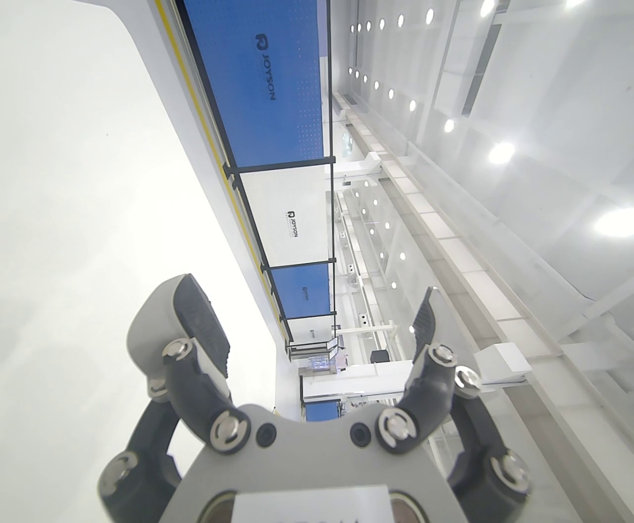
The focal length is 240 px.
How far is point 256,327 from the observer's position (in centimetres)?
73.7

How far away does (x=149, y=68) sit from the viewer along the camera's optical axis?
4.051 feet

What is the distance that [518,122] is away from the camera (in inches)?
122.15

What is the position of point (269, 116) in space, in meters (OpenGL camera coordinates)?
(-0.392, 1.418, -1.954)

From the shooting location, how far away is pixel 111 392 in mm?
220

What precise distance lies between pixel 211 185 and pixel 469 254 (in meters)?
4.53

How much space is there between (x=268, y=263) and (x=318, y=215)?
95.3cm

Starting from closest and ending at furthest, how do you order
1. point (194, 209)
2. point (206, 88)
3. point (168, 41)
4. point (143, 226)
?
point (143, 226), point (194, 209), point (168, 41), point (206, 88)

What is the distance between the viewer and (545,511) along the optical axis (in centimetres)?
259.1

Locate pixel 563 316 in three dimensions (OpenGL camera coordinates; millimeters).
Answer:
(3365, -533, -2921)

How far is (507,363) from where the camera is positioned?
3069mm

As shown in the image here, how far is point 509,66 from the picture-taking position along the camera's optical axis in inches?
122.39

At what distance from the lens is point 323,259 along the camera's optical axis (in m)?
2.88

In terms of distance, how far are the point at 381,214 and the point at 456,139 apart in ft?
8.75

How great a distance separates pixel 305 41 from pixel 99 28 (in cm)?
204.7

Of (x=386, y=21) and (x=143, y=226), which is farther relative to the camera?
(x=386, y=21)

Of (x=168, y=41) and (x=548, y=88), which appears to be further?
(x=548, y=88)

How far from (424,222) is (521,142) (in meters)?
1.94

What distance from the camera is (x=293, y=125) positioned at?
2000mm

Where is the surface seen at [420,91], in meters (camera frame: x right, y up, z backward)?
(2.451, 4.256, -5.065)

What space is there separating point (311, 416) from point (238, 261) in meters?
3.35

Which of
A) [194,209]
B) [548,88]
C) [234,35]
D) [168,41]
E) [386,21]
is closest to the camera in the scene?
[194,209]

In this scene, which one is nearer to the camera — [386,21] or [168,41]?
[168,41]
